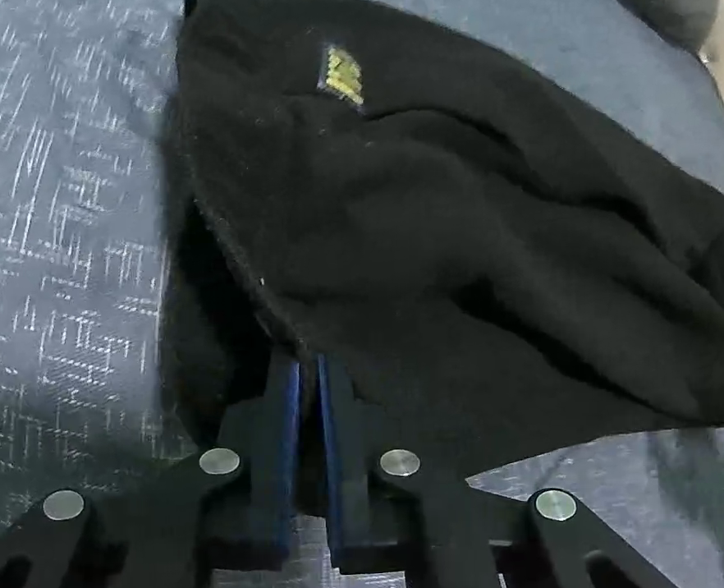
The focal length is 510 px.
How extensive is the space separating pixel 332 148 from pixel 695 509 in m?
0.43

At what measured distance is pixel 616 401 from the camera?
286 millimetres

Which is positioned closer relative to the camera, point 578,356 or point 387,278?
point 387,278

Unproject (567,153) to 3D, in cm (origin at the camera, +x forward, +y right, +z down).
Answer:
(26.5, 11.9, -7.6)

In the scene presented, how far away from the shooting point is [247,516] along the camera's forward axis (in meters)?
0.07

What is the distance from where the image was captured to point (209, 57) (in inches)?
7.02

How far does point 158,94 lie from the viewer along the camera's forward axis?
0.19m

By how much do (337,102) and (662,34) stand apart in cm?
112.6

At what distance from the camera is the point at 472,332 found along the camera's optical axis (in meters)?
0.23

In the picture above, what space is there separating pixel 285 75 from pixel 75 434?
160mm

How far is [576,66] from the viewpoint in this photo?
52.3 cm

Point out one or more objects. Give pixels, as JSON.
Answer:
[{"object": "black garment", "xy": [452, 208]}]

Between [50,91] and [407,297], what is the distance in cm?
17.2

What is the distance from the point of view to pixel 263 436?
0.293 feet

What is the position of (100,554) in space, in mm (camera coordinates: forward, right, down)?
(63, -38, 42)

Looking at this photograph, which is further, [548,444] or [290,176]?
[548,444]

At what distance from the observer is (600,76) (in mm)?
562

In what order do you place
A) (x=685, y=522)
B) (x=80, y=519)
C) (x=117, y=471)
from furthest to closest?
(x=685, y=522) > (x=117, y=471) > (x=80, y=519)
